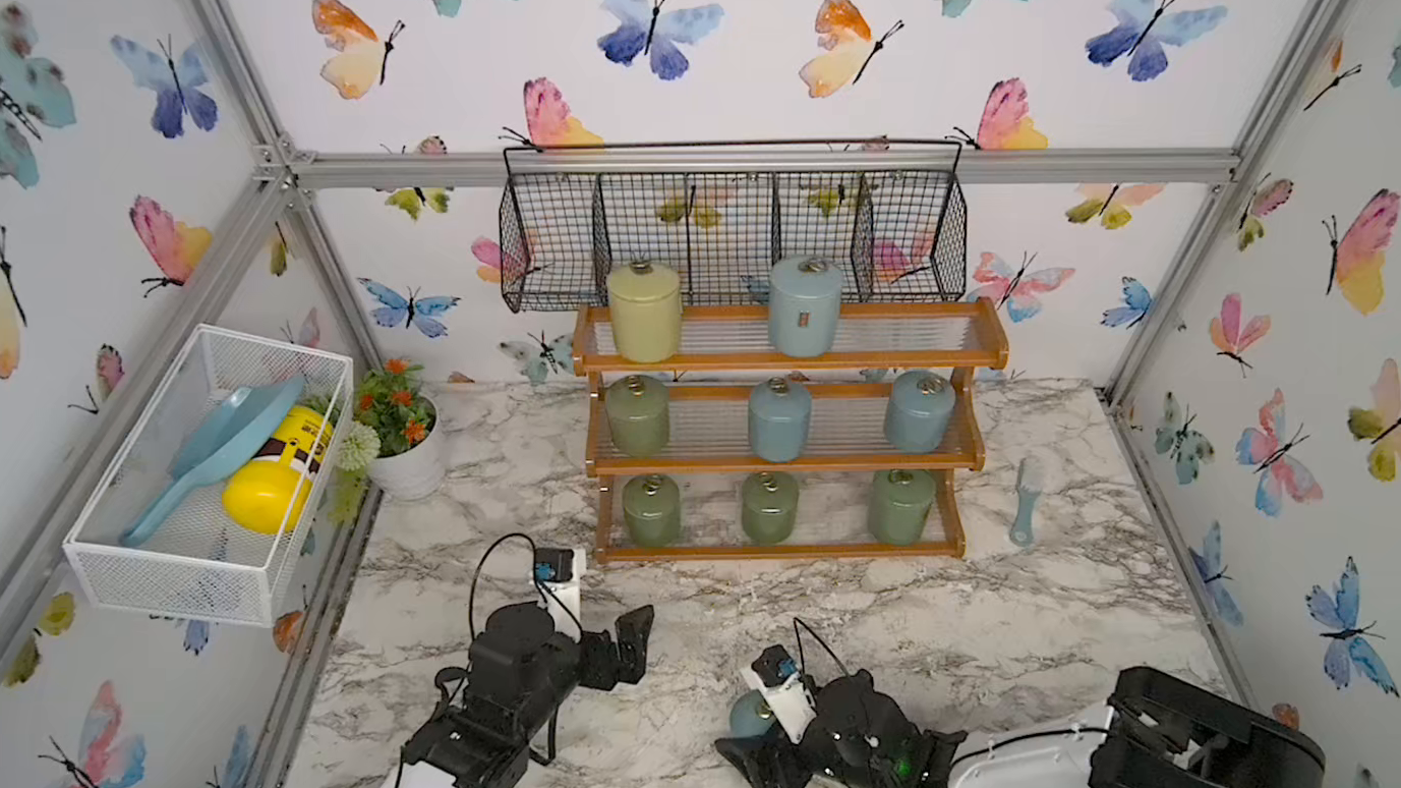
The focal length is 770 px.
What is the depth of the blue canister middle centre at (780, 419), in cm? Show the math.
Opposite edges: (780, 377), (780, 461)
Real span ≈ 10.5 cm
Span in the image = 461 − 377 = 84 px
Depth = focal length × real span ÷ span in the image = 770 × 10.5 ÷ 84 = 96.2 cm
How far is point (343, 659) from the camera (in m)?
0.96
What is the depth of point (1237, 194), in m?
0.97
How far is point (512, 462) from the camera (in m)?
1.15
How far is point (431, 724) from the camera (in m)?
0.64
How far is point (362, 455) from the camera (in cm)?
97.5
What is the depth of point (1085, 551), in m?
1.05
